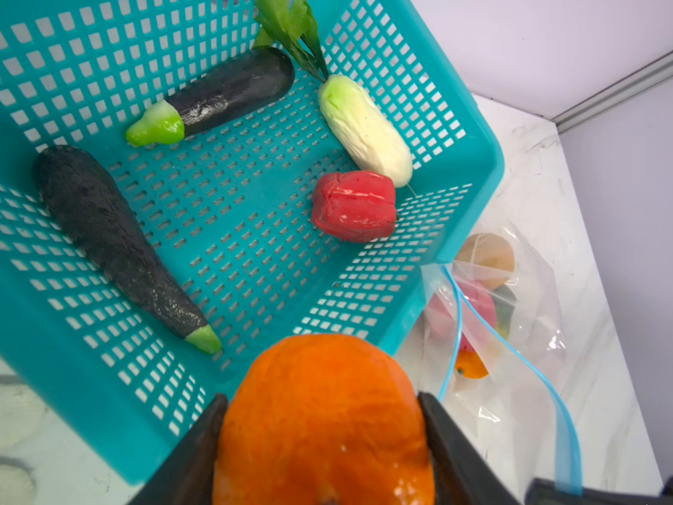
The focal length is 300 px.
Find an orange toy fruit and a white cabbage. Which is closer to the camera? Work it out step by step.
Orange toy fruit: at (324, 423), depth ≈ 6.9 cm
White cabbage: at (362, 128), depth ≈ 29.7 cm
Compare the depths: 6.9 < 29.7
Answer: orange toy fruit
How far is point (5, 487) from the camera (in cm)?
16.6
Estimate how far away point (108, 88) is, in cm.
20.0
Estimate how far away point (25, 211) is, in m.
0.168
